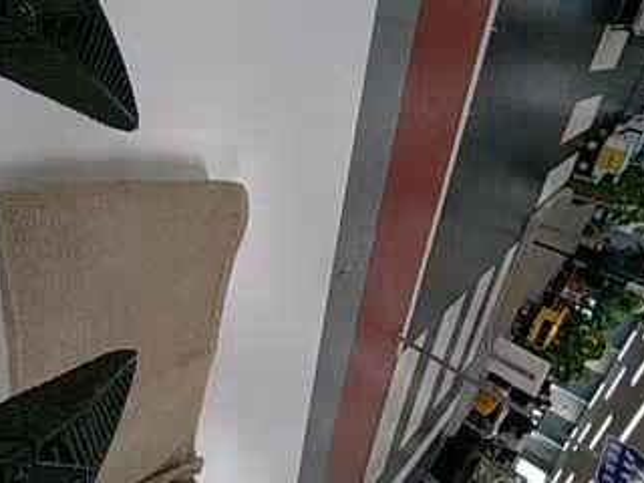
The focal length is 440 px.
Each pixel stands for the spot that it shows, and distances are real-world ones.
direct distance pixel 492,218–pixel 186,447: 4.5 meters.
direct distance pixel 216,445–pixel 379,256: 2.3 meters.
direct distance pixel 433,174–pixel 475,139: 0.6 meters.
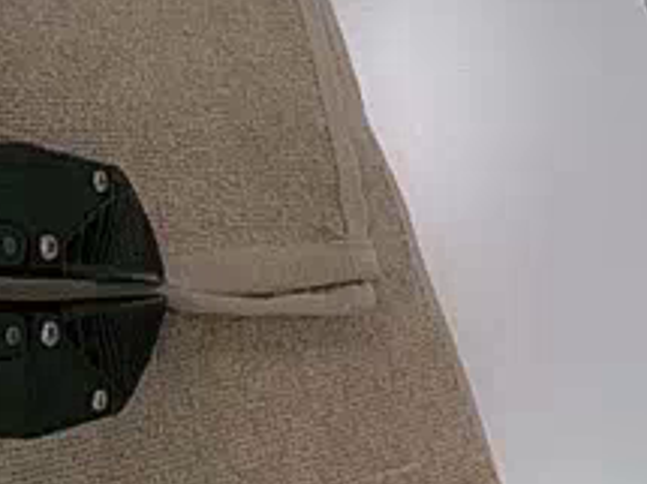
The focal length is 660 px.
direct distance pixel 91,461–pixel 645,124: 0.3 meters.
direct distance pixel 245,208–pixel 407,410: 0.1 meters.
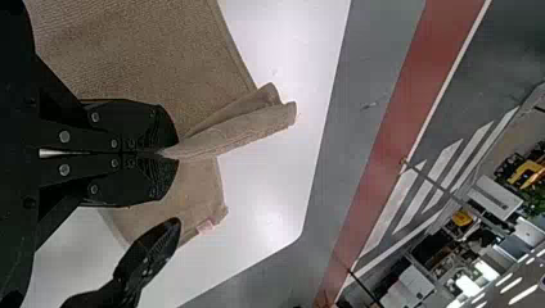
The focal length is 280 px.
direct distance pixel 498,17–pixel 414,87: 1.1 meters.
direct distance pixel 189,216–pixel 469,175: 7.1 meters.
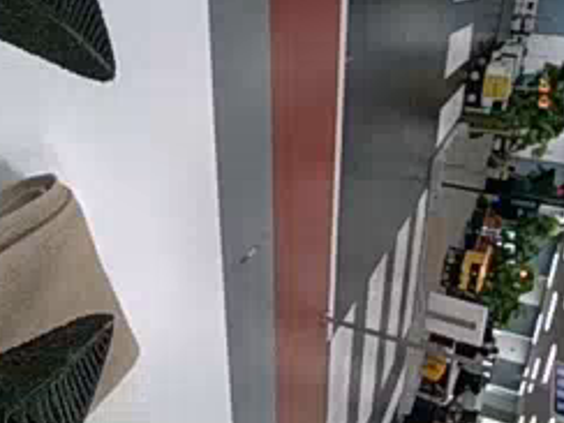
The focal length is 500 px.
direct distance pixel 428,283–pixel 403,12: 5.0 meters.
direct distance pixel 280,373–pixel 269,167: 1.4 meters.
